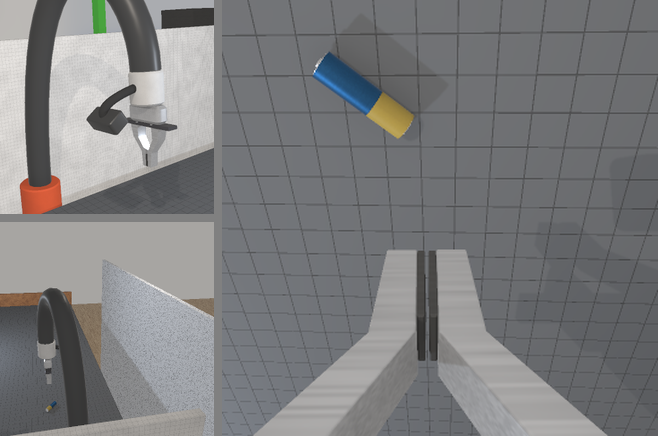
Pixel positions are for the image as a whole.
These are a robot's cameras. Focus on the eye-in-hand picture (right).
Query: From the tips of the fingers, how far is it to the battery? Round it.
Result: 12 cm.
